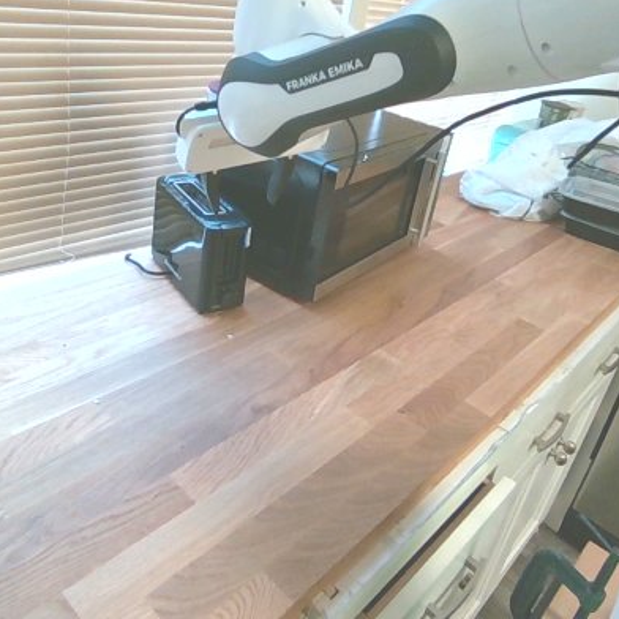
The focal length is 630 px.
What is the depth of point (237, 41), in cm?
67.3
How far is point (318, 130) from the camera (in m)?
0.617
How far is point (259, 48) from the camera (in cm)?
65.7
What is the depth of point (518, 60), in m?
0.444
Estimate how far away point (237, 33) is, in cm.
66.8
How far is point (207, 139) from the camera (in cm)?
74.3
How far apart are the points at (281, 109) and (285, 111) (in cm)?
0.3
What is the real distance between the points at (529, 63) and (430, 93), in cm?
7.3
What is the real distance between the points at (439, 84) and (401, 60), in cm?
3.3
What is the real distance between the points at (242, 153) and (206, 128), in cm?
7.1
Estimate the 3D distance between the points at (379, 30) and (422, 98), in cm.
6.1
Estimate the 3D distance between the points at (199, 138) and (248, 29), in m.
0.144
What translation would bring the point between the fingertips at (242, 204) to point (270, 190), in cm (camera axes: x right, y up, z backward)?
4.0, 2.0, -0.2
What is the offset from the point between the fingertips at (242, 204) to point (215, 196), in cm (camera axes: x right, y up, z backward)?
-3.1, 0.7, 5.6
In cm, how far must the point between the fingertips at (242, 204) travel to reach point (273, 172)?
6.6
